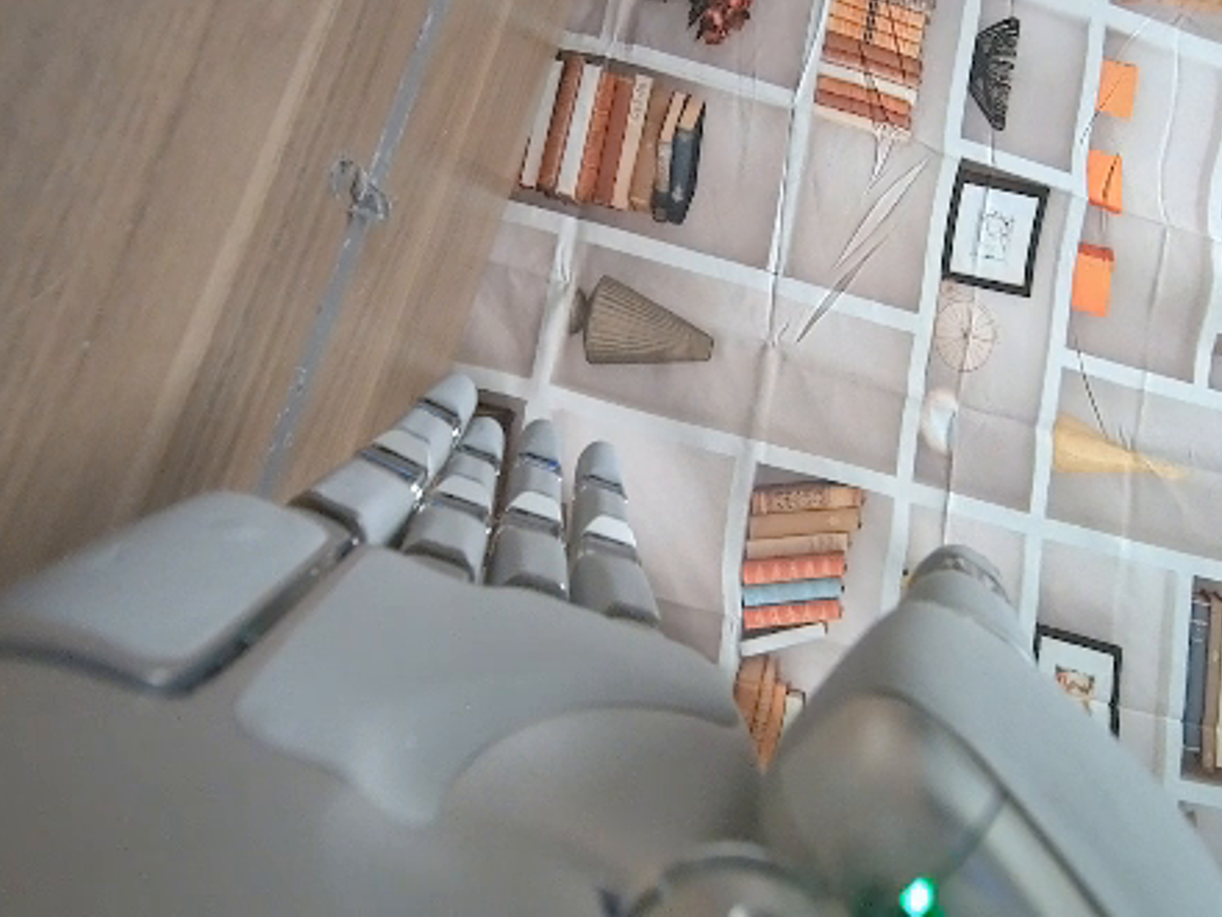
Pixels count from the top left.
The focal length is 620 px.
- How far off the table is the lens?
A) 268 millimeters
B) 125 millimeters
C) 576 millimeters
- B) 125 millimeters
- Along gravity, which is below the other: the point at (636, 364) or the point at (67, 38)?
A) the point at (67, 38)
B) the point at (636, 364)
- A) the point at (67, 38)
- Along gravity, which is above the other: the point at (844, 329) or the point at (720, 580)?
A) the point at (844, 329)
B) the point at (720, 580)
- A) the point at (844, 329)
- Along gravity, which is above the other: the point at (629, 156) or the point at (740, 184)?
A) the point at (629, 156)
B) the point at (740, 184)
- B) the point at (740, 184)
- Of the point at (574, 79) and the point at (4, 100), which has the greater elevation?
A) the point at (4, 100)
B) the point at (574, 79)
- B) the point at (574, 79)
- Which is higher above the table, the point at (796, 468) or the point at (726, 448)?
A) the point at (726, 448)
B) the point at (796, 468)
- B) the point at (796, 468)
